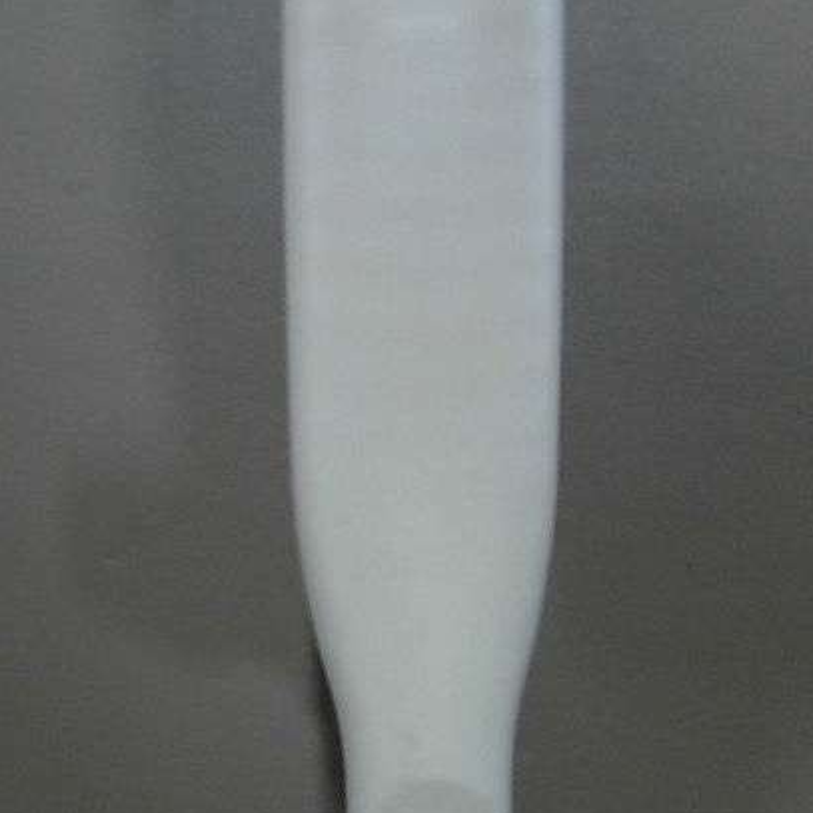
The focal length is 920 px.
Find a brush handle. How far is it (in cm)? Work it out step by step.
Position in the image: (420, 62)
Endpoints: (294, 441), (556, 441)
Size in pixels = 556 - 294 = 262 px
Physical size ~ 4.0 cm
Depth = focal length * physical size / size in pixels = 920 * 4.0 / 262 = 14.0 cm
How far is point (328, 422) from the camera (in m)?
0.140
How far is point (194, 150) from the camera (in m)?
0.224
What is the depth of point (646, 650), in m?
0.223
